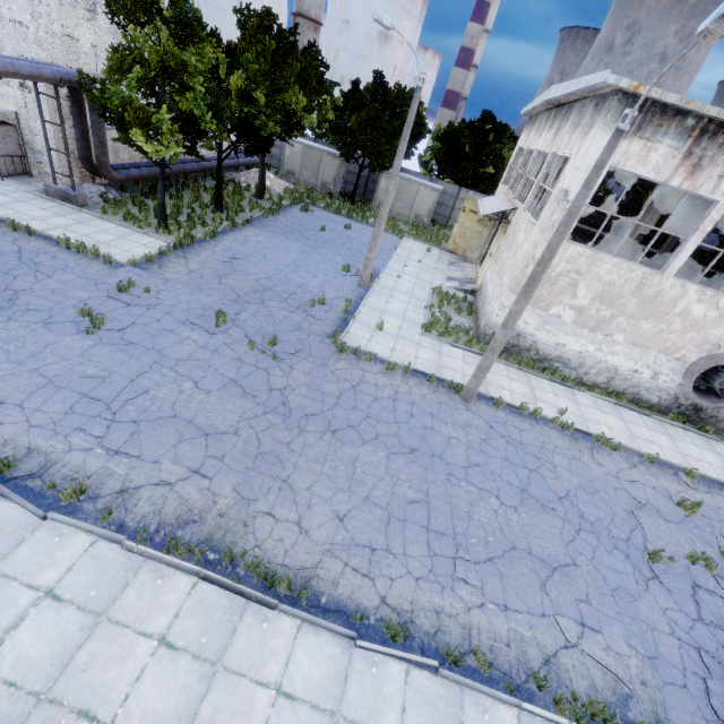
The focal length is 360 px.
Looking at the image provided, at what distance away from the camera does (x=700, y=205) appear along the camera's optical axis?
2412cm

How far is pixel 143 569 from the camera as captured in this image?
6.41 meters

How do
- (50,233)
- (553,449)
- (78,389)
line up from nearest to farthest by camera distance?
(78,389)
(553,449)
(50,233)

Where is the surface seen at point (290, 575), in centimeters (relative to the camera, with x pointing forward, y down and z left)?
(670, 394, 133)

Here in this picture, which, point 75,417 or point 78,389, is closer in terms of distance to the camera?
point 75,417

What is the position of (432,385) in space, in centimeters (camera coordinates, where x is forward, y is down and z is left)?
(1335, 86, -261)

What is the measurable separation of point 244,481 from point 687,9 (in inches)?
4235

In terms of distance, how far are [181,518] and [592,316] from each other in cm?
1591

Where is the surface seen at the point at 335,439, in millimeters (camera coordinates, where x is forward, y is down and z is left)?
(10008, 2142, 735)

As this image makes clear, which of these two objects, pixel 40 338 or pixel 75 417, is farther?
pixel 40 338

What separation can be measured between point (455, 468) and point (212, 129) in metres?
17.8

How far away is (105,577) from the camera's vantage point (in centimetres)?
618

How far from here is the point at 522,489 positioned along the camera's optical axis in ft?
34.0

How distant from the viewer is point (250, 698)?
5.46 meters

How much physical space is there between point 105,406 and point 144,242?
412 inches

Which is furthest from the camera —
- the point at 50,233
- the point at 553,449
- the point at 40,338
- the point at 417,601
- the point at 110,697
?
the point at 50,233

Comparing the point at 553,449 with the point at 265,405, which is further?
the point at 553,449

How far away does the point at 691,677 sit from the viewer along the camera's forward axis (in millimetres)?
7426

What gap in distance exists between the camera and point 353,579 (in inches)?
284

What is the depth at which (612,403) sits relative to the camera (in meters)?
15.9

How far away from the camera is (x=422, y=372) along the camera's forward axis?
1368 centimetres

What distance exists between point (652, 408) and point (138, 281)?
872 inches

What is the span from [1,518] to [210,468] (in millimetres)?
3510
